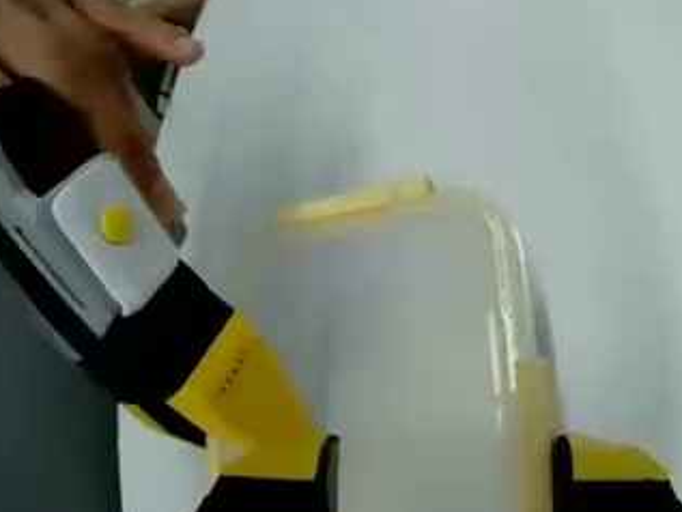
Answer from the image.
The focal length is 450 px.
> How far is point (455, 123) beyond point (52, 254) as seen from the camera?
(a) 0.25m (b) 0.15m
b
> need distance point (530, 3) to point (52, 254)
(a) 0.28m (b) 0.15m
a
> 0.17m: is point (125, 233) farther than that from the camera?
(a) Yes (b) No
b
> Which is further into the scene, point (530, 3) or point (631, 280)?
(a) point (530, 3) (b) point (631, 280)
a
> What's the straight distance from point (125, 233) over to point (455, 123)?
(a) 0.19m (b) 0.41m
a
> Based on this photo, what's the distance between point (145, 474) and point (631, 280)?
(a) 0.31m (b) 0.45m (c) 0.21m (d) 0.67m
a
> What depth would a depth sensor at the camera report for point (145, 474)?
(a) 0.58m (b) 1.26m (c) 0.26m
c
